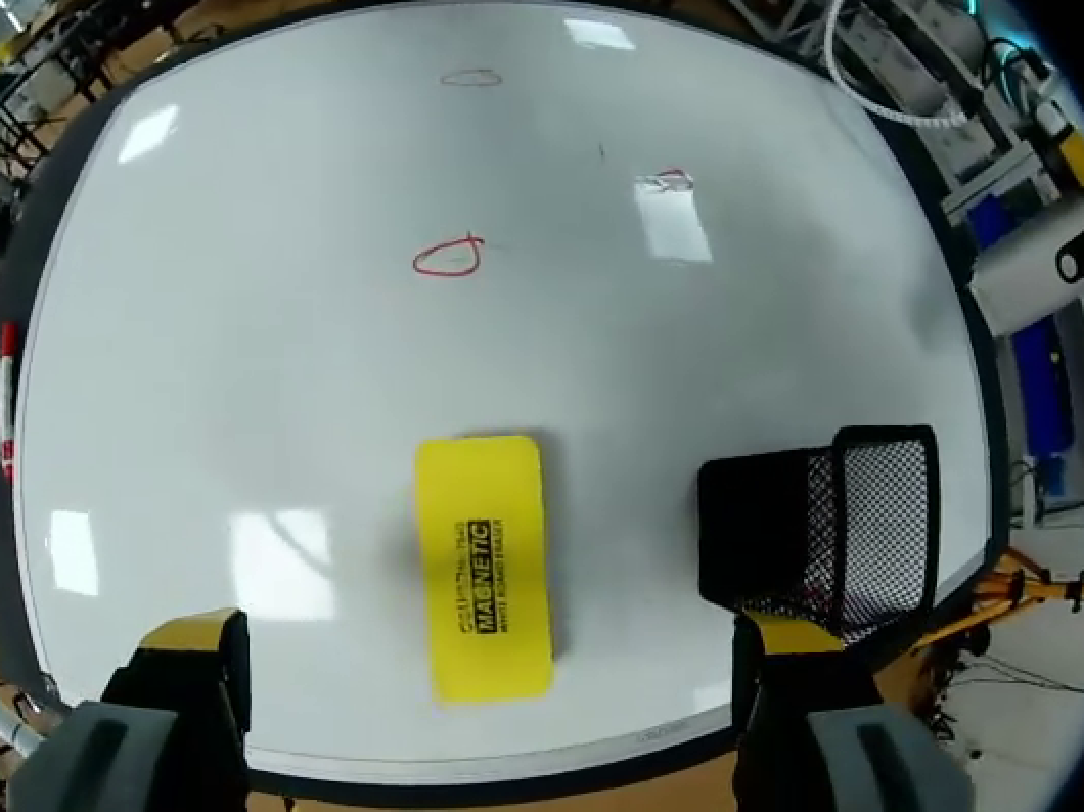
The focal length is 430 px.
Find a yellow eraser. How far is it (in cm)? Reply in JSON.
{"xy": [477, 483], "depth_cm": 16.6}
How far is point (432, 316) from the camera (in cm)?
20.0
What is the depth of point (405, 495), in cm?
18.8
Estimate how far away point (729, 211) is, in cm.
22.0
